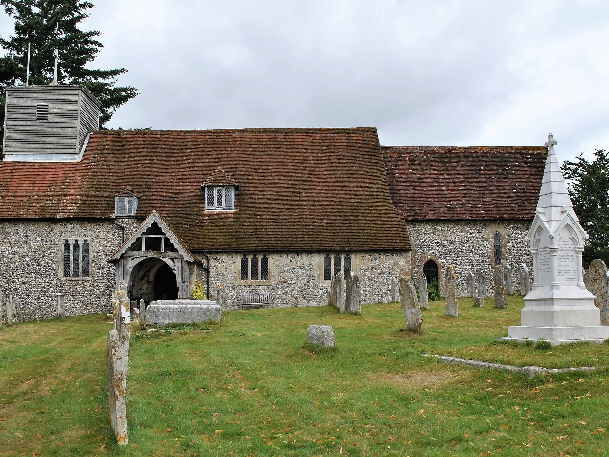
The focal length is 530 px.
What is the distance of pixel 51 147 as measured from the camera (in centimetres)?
2786

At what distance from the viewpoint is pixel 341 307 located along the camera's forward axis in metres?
19.8

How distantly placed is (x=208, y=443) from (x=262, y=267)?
17.6 m

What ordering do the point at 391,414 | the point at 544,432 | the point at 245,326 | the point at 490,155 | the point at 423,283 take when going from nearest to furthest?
the point at 544,432
the point at 391,414
the point at 245,326
the point at 423,283
the point at 490,155

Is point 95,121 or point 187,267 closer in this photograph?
point 187,267

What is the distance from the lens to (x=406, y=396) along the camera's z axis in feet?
28.4

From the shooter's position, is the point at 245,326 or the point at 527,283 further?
the point at 527,283

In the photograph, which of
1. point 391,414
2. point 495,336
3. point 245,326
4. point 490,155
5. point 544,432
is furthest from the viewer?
point 490,155

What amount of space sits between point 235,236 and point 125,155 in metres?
8.34

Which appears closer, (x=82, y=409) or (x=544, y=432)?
(x=544, y=432)

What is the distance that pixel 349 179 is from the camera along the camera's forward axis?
89.8 ft

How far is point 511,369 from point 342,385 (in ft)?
9.60

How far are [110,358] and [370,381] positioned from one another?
15.2 feet

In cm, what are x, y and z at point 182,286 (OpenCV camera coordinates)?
(-538, 254, 2322)

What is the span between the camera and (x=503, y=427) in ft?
22.9

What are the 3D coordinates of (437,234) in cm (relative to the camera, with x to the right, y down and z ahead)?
(683, 29, 2729)

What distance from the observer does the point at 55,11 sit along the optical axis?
37779 mm

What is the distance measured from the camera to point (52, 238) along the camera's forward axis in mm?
25091

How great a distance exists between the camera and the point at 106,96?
39.7 metres

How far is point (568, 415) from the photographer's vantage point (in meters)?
7.08

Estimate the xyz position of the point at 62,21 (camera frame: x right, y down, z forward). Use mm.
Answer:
(-17552, -15048, 38220)

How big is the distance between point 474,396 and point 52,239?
73.2 ft

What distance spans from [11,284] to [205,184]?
10116 mm
